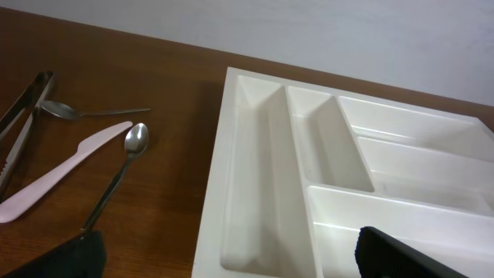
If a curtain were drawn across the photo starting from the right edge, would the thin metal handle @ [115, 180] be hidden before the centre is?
no
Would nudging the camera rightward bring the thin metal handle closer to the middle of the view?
no
